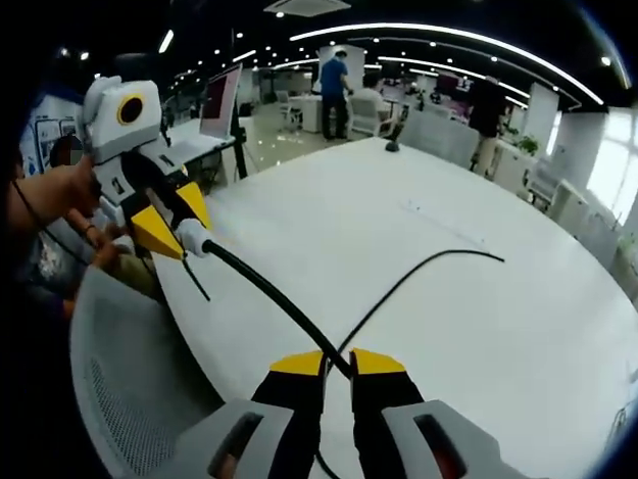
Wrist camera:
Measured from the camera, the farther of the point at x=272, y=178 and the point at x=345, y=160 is the point at x=345, y=160.
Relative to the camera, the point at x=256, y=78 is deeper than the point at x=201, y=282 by 395.9 cm.
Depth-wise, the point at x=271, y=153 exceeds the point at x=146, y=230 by 285.9 cm.
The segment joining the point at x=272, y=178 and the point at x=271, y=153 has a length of 259.5 cm.
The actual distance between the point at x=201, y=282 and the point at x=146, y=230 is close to 27.9 cm.
